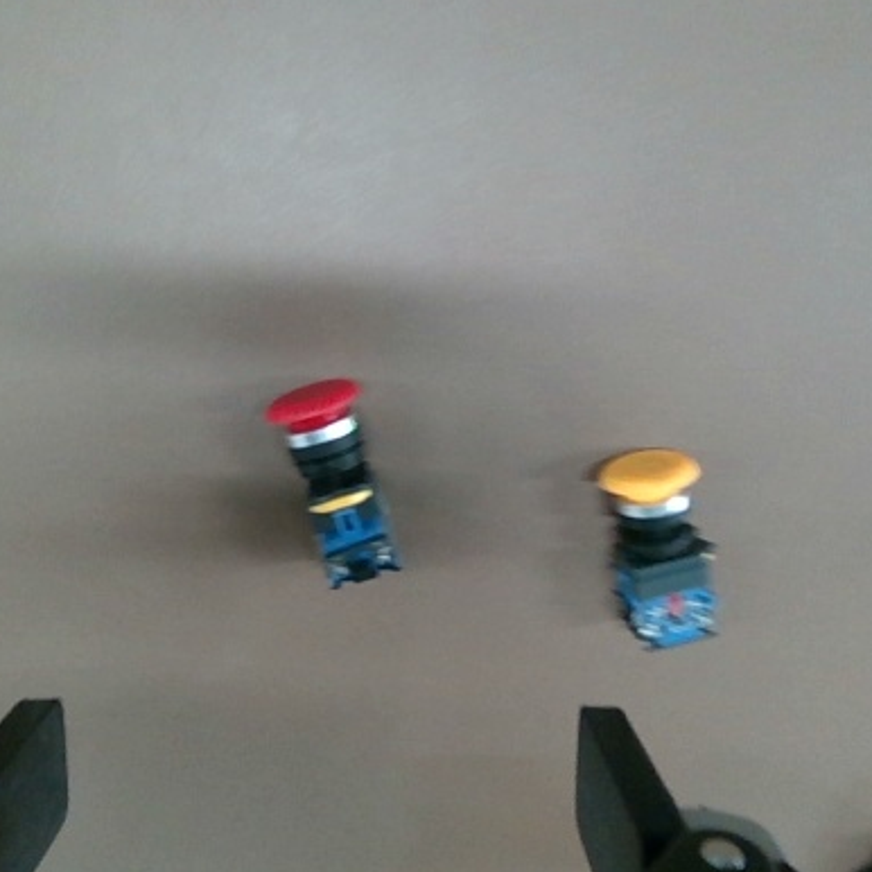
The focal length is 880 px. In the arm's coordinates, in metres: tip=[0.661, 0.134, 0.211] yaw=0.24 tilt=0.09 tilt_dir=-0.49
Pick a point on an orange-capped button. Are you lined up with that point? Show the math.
Orange-capped button: pixel (654, 545)
Going straight down, the gripper lands at: (324, 480)
Gap right in the picture ~ 0.136 m
Gap up in the picture ~ -0.032 m
Picture right, in the arm's axes = (cos(yaw), sin(yaw)) = (cos(0.24), sin(0.24)) = (0.971, 0.238)
Picture up, in the arm's axes = (-sin(yaw), cos(yaw)) = (-0.238, 0.971)
Move = gap right * picture right + gap up * picture up = 0.136 * (0.971, 0.238) + (-0.032) * (-0.238, 0.971) = (0.140, 0.001) m
Target = tip + move = (0.661, 0.134) + (0.140, 0.001) = (0.801, 0.135) m
Distance to move = sqrt(0.140**2 + 0.001**2) = 0.140 m
Lined up (within 0.02 m)? 0.140 >= 0.02, so no
